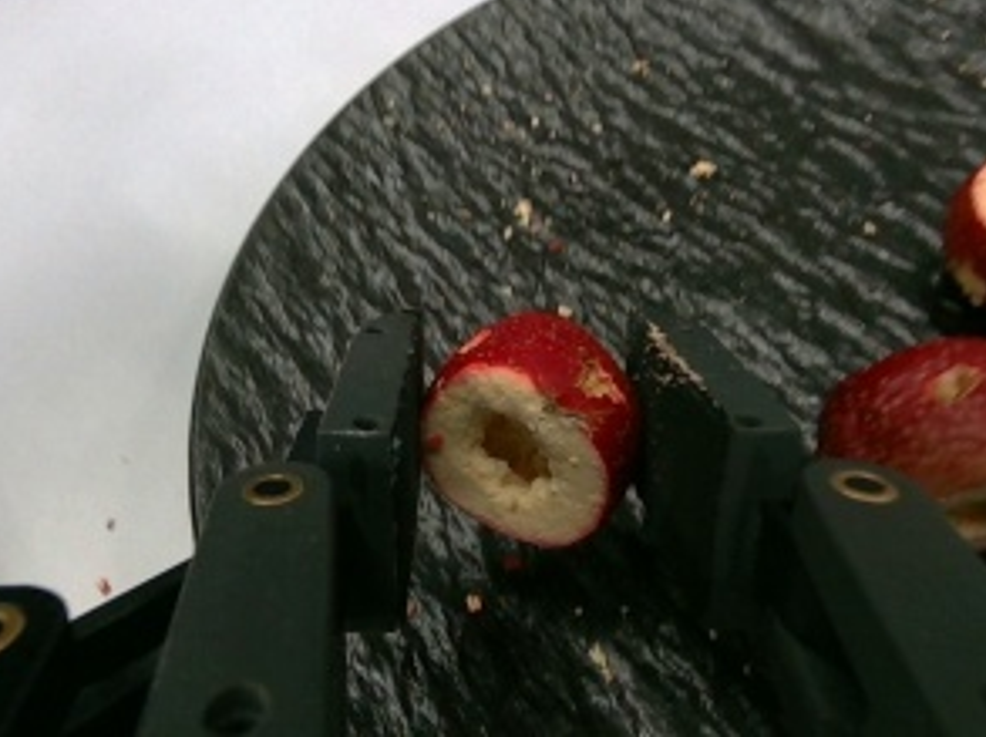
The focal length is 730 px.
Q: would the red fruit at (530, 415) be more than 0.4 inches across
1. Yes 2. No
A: 1. Yes
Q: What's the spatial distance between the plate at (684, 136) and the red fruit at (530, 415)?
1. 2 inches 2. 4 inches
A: 2. 4 inches
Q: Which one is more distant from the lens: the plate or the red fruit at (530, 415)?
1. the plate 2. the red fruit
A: 1. the plate
